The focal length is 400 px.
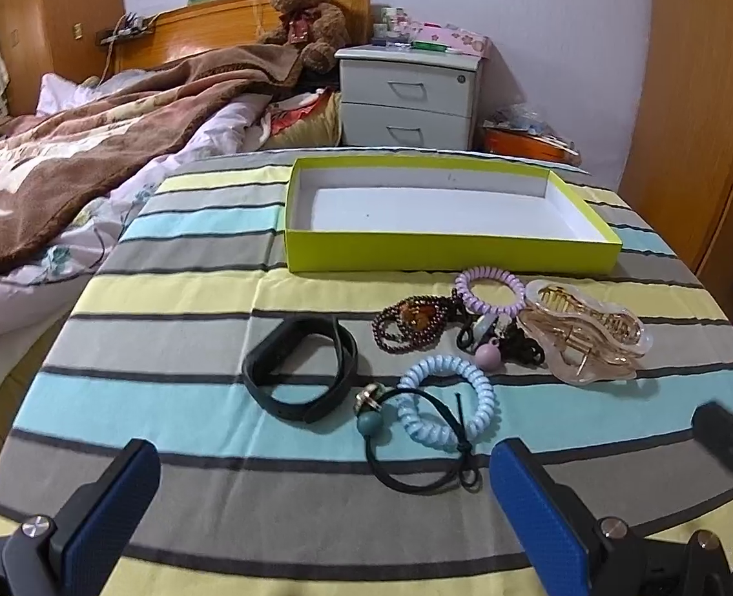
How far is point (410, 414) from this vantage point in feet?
0.619

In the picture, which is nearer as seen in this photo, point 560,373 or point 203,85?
point 560,373

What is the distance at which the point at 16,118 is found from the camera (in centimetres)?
122.3

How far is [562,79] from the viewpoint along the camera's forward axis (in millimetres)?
1189

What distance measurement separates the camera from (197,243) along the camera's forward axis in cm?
31.1

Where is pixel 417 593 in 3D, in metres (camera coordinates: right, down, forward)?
(0.024, 0.117, 0.126)

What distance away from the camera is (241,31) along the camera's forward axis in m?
1.403

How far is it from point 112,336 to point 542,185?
1.434 feet

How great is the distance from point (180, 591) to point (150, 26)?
2251mm

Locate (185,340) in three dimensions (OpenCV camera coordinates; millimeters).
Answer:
(-112, 26, 227)

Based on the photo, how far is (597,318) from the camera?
21.1 centimetres

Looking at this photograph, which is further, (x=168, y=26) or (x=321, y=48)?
(x=168, y=26)

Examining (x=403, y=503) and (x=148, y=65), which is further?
(x=148, y=65)

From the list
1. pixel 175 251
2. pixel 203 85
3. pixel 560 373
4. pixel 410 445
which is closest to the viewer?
pixel 410 445

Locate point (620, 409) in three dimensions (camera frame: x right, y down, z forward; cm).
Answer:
(15.7, 6.4, 20.0)

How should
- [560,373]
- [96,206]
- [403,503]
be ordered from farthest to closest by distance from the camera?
[96,206] → [560,373] → [403,503]

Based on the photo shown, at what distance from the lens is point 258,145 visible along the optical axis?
0.867 meters

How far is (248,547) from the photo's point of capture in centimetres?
13.7

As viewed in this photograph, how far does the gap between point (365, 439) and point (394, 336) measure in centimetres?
7.3

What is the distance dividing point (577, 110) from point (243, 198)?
1.413 metres

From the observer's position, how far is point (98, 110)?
1.045 meters

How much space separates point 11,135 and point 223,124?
1.424m

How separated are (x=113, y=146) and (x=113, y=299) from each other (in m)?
0.749
